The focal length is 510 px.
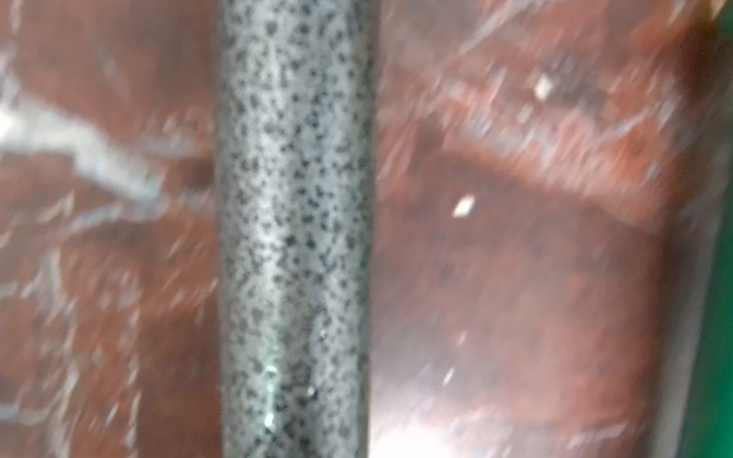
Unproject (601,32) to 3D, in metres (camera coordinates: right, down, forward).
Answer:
(0.044, -0.035, 0.105)

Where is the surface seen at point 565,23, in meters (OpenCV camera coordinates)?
(0.036, -0.036, 0.103)

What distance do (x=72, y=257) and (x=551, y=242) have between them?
0.09 meters

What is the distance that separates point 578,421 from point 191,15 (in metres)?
0.11

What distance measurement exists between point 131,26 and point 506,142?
0.07 meters

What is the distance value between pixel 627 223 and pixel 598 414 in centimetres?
3.9

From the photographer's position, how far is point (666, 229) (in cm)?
11.5

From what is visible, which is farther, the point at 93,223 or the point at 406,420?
the point at 406,420

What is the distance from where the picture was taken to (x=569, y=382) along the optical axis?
0.11 m

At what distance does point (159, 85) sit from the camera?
8.2 cm

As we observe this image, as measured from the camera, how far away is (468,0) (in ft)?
0.32

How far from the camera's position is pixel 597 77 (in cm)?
10.6

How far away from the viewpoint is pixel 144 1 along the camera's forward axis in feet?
0.26

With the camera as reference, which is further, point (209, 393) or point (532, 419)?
point (532, 419)

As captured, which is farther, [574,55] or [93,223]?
[574,55]

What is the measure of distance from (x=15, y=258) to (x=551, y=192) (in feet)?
0.33

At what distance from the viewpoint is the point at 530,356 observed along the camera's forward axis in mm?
109

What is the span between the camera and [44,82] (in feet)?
0.25

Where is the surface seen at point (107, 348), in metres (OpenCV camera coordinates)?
(-0.046, 0.020, 0.084)

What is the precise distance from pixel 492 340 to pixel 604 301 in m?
0.03

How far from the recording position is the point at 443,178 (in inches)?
3.91
